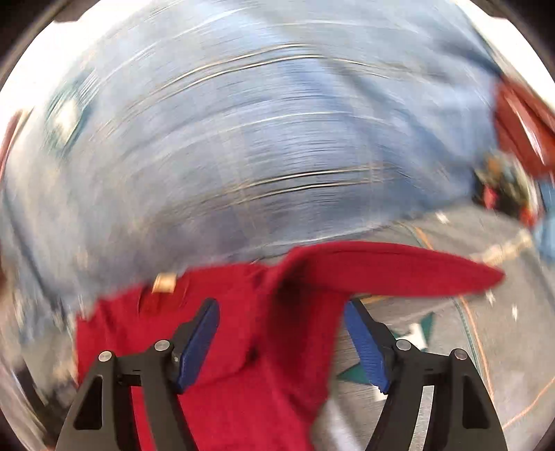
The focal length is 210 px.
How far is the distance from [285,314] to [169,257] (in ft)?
0.536

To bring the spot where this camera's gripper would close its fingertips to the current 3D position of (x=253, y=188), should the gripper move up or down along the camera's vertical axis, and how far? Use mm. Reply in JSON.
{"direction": "up", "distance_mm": 91}

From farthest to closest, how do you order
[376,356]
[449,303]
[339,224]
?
[339,224]
[449,303]
[376,356]

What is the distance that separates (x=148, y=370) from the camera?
0.053 m

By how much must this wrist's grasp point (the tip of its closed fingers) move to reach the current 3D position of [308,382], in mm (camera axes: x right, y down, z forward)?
(21, 65, 4)

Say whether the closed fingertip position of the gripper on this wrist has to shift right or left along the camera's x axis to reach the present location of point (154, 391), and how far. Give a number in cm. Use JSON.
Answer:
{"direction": "left", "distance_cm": 3.8}

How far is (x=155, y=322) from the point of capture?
208 mm

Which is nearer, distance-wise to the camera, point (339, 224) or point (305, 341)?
point (305, 341)

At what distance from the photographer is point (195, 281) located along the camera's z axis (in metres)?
0.238

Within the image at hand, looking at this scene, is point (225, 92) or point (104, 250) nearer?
point (225, 92)

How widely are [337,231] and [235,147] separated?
14.3 cm

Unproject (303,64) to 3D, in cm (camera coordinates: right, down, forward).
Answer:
(2.4, -17.0, 14.8)

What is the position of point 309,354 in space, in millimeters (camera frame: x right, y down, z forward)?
(24, 84, 147)

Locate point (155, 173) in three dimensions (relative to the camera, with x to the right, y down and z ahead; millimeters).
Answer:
(-125, -72, 185)

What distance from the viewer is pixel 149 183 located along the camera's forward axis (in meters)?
0.188

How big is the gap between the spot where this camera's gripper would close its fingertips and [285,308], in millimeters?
45

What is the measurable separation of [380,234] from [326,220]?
0.066m

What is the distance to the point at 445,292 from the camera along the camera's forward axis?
0.494 ft

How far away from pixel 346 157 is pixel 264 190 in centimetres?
8.8

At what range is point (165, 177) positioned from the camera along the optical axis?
0.188m

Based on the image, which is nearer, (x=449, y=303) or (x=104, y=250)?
(x=449, y=303)

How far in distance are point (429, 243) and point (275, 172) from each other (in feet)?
0.600

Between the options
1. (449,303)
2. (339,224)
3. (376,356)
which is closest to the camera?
(376,356)

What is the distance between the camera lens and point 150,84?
0.467ft

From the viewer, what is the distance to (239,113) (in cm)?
17.0

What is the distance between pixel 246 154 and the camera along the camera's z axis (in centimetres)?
18.8

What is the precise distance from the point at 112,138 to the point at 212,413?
285mm
